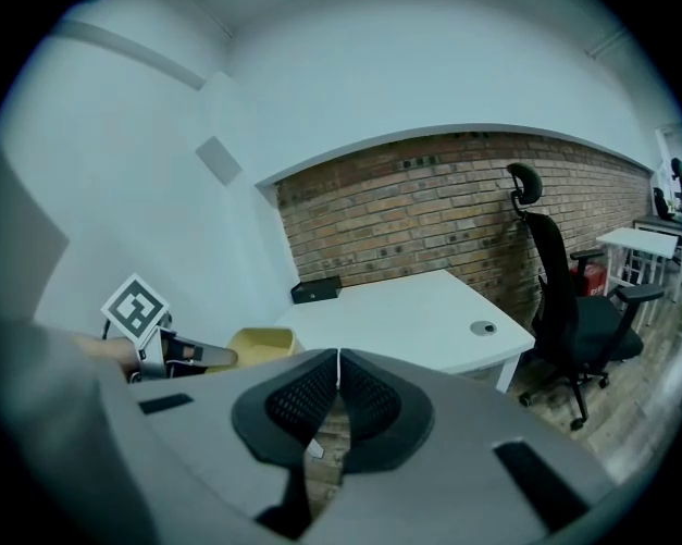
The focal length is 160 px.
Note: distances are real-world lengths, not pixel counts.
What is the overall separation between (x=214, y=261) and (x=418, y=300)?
0.858 m

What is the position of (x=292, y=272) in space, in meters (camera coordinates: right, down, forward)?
(-0.280, 0.000, 0.918)

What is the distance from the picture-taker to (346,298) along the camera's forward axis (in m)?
0.759

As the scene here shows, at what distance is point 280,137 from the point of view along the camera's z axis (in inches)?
24.93

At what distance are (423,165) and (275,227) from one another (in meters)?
0.839

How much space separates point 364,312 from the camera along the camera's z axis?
0.587m

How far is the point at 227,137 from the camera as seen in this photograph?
1.817ft

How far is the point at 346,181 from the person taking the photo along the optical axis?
78.2 centimetres

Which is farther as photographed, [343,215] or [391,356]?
[343,215]

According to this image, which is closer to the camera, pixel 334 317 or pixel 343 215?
pixel 334 317

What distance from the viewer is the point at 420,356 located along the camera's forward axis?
1.045 feet

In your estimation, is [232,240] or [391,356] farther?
[232,240]

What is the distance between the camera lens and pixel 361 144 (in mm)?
619

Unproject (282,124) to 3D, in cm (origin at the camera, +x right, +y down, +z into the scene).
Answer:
(-28.7, -71.5, 61.1)

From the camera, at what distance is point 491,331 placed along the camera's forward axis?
0.977 feet

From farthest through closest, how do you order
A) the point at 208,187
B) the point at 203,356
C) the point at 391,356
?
the point at 208,187 → the point at 391,356 → the point at 203,356

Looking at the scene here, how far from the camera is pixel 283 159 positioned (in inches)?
26.20

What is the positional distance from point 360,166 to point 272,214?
1.745 ft

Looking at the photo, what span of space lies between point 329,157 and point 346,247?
0.460 metres

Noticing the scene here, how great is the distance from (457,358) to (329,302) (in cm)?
57.3

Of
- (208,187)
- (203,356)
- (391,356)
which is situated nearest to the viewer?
(203,356)

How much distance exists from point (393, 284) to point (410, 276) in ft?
0.402

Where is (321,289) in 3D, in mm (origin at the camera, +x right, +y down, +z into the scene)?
(-96, 85, 796)
